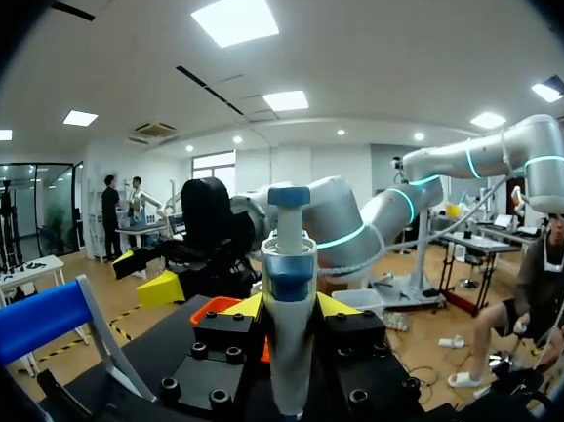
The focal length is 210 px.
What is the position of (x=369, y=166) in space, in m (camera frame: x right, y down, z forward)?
(2.218, -1.161, 4.881)

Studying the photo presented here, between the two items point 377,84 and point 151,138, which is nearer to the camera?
point 377,84

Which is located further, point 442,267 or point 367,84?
point 442,267

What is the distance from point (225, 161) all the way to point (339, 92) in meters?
4.04

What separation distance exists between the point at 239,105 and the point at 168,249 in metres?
3.32

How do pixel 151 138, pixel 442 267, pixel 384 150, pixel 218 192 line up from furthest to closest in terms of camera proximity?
pixel 384 150 > pixel 151 138 > pixel 442 267 > pixel 218 192

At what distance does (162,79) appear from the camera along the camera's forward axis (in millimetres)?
1804

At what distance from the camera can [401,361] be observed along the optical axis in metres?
1.02

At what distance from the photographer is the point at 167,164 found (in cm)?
530.2

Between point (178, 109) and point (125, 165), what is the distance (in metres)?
2.33

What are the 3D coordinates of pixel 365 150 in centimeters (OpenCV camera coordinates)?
(213.2, -157.2, 487.5)

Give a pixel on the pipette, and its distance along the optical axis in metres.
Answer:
[289, 266], 0.086 metres

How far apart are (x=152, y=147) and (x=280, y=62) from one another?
396.7cm

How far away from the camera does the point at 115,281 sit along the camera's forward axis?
2.25 meters

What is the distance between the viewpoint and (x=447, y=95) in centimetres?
189.3

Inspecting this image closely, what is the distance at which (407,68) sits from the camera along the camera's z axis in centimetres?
163.7

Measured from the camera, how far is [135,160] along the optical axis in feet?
13.39

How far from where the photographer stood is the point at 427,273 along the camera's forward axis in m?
2.52
